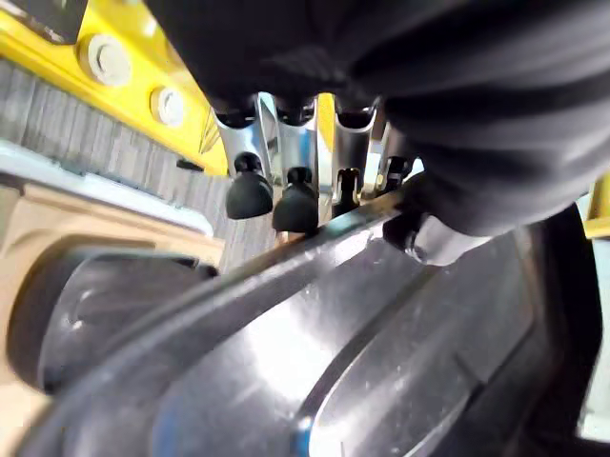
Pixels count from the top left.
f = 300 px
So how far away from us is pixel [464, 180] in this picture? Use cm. roughly 7.4 cm
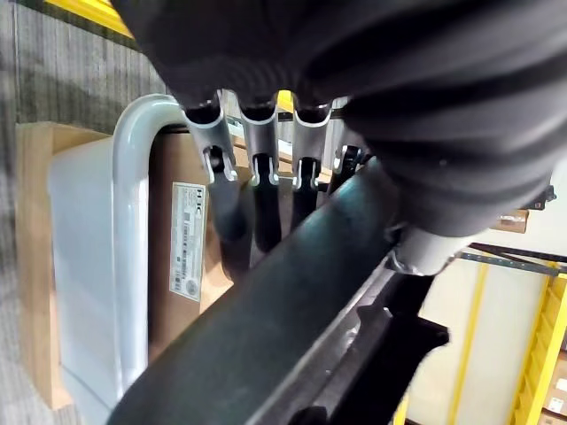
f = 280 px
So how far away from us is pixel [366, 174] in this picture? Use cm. roughly 15.1 cm
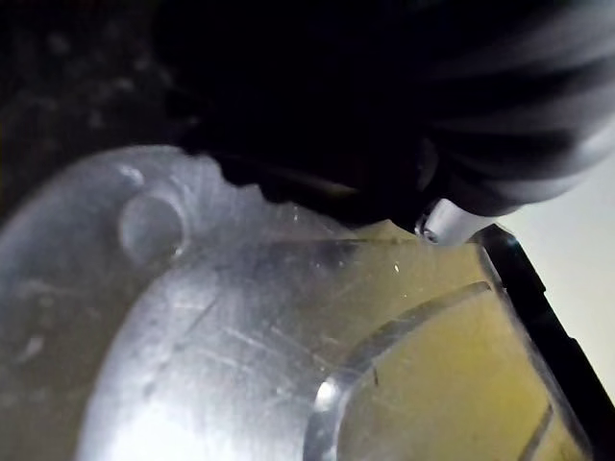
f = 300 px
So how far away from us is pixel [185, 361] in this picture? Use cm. roughly 9.5 cm
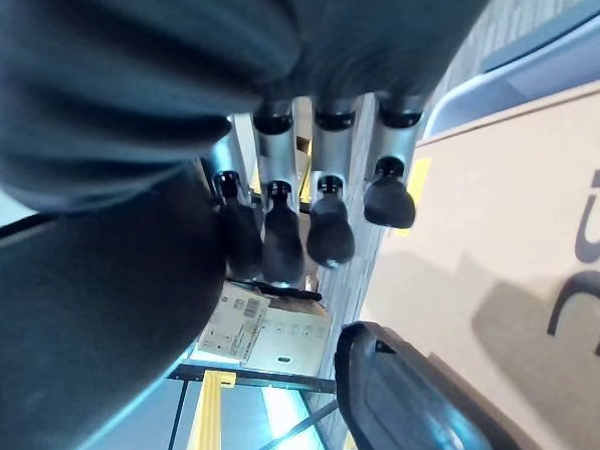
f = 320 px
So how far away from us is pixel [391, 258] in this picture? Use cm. roughly 47.0 cm
